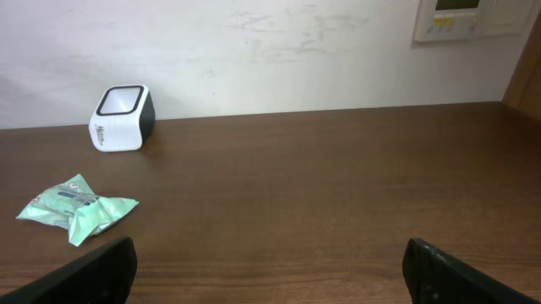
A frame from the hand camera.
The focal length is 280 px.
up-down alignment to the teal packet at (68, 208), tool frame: down by 0.13 m
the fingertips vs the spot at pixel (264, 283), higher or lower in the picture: higher
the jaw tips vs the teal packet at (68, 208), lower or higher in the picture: lower
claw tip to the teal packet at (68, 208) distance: 0.33 m
